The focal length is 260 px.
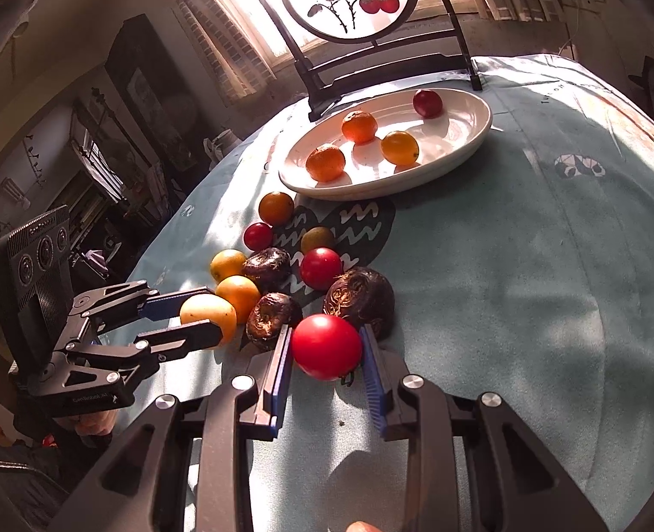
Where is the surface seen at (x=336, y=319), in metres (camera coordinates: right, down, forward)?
(0.004, 0.024, 0.115)

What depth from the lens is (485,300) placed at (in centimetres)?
12.6

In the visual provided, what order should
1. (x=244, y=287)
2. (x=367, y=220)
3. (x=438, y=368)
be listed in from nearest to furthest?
(x=438, y=368), (x=244, y=287), (x=367, y=220)

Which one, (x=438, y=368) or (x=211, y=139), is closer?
(x=438, y=368)

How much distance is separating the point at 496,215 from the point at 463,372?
0.115 m

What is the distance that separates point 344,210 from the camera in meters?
0.243

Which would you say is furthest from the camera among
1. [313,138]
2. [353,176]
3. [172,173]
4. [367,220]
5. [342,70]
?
[172,173]

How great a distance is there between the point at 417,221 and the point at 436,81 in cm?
43.1

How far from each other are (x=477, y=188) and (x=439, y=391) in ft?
0.571

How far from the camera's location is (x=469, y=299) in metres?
0.133

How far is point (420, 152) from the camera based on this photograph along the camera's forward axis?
0.800 feet

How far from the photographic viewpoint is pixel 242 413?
2.73 inches

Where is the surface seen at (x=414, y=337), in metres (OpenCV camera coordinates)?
(0.049, 0.040, 0.138)

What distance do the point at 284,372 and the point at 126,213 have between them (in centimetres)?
374.2

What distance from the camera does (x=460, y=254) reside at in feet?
0.511

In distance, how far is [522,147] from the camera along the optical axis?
0.593 ft

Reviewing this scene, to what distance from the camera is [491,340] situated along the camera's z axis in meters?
0.111

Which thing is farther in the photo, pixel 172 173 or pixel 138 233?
pixel 138 233

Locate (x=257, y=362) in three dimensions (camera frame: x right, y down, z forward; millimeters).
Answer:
(-27, 37, 95)

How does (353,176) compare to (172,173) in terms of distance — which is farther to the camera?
(172,173)

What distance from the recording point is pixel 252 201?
35.8 centimetres

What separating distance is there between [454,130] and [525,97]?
15.1 centimetres

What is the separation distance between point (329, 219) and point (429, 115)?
0.662 ft
